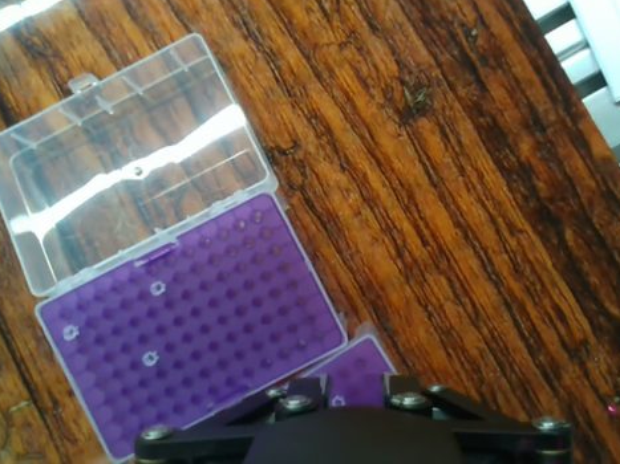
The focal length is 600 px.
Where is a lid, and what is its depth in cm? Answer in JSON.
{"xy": [136, 159], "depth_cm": 32.0}
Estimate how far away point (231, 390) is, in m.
0.28
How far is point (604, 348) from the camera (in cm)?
32.0
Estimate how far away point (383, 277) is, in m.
0.32
